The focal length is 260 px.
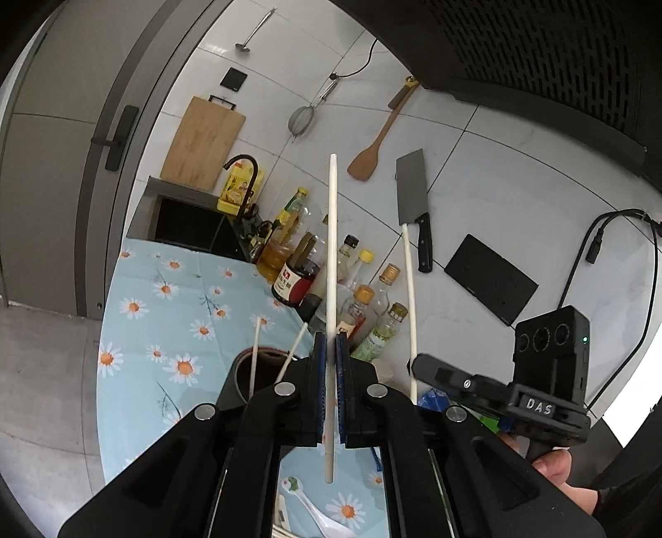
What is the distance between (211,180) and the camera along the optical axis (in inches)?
38.01

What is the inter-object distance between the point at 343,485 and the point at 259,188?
1.146m

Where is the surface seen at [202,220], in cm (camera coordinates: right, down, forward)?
(-50.8, -22.0, 89.5)

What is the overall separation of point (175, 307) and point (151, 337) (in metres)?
0.102

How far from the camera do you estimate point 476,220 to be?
0.431 m

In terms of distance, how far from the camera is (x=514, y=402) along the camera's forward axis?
112mm

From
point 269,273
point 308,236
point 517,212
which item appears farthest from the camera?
point 269,273

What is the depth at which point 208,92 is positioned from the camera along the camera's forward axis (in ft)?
2.396

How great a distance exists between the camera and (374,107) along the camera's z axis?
26.70 inches

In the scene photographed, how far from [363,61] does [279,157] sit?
1.919ft

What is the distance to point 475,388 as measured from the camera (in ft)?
0.452

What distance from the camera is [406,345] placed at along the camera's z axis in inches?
19.88

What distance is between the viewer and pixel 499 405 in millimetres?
125

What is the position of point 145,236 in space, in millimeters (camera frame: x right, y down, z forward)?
(-513, -110, 560)

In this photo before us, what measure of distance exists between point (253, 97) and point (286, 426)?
3.795ft

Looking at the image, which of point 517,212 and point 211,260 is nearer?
point 517,212

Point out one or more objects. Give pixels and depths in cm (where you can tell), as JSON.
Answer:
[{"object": "cup", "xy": [244, 373], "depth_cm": 24.0}, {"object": "white spoon", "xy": [310, 504]}, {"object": "sink", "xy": [195, 227], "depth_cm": 80.9}, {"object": "white chopstick", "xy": [332, 248]}, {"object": "cleaver", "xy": [414, 198], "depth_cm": 52.9}]

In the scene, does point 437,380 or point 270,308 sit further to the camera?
point 270,308
